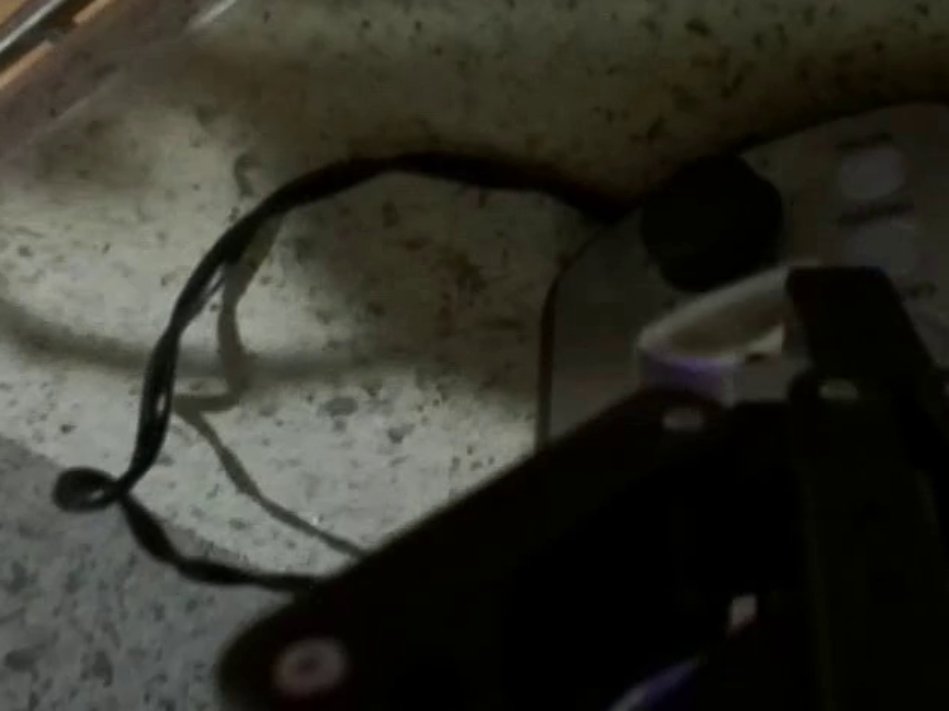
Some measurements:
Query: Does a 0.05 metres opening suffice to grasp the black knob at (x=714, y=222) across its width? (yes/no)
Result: Yes.
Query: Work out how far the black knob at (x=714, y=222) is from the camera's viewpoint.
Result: The black knob at (x=714, y=222) has a depth from the camera of 21.9 centimetres.
